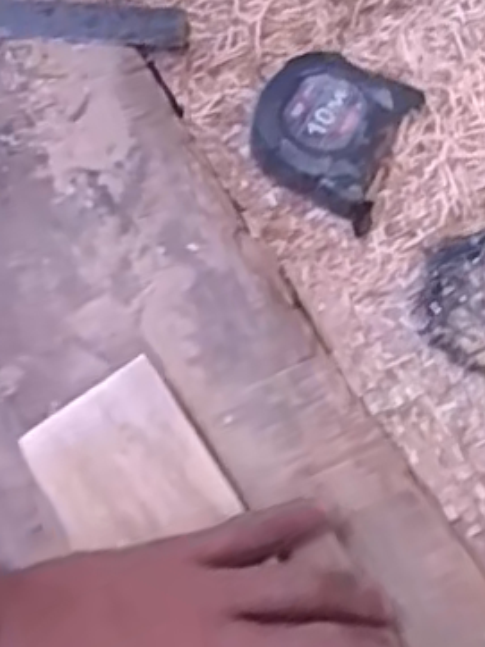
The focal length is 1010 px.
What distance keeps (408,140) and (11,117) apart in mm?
227

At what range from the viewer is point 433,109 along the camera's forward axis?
22.94 inches

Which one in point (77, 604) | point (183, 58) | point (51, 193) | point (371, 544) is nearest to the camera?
point (77, 604)

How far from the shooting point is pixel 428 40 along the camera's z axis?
597 millimetres

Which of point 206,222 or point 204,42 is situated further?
point 204,42

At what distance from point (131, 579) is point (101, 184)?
0.226 meters

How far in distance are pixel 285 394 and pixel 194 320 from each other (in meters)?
0.060

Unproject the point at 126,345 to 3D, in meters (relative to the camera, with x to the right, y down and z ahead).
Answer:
(-0.059, 0.011, 0.521)

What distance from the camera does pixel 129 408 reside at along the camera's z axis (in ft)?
1.579

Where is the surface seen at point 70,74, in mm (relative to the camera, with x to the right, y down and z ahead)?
(-101, -146, 580)

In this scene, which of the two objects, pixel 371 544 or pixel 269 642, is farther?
pixel 371 544

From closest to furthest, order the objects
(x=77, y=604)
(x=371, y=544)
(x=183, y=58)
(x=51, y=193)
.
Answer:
(x=77, y=604) < (x=371, y=544) < (x=51, y=193) < (x=183, y=58)

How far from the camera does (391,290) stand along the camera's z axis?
56.6 centimetres

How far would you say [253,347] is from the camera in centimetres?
52.5

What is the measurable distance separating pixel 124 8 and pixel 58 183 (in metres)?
0.130

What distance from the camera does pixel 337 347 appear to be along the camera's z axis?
1.818ft

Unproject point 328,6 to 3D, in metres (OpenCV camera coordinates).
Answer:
(0.054, -0.200, 0.620)

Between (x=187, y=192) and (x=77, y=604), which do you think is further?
(x=187, y=192)

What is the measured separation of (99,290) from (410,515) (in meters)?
0.193

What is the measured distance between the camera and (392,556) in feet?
1.612

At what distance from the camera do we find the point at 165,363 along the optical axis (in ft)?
1.698

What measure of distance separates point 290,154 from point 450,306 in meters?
0.119

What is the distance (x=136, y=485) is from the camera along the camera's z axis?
18.72 inches
